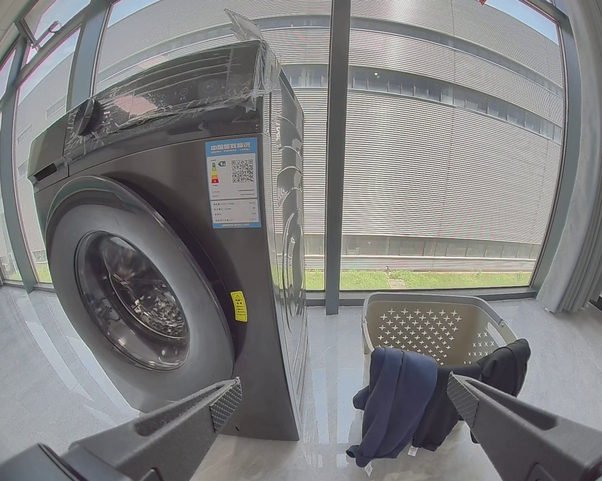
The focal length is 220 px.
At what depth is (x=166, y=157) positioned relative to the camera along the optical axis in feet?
0.881

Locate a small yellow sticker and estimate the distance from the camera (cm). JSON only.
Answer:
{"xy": [240, 304], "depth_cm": 32.3}

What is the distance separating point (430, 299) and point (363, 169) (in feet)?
2.222

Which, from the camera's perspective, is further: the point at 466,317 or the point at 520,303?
the point at 520,303

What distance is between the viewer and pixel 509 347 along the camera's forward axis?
292mm

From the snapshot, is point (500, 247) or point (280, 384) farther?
point (500, 247)

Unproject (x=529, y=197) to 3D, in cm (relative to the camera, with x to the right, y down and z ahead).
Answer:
(133.2, -31.8, 89.5)

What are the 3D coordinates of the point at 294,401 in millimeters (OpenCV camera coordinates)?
(-27, 365, 432)

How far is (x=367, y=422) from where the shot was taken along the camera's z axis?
0.343 metres

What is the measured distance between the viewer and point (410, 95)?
2.821ft

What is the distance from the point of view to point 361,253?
1.115 metres

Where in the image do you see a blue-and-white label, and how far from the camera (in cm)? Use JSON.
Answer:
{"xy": [232, 182], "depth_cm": 27.0}

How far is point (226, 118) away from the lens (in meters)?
0.247

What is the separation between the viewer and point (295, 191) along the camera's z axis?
1.606 feet

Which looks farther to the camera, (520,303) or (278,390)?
(520,303)

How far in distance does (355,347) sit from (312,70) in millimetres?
1186

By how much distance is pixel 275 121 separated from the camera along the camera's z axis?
11.41 inches

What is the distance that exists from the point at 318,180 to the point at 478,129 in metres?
0.865

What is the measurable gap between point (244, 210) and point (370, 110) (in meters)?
0.919
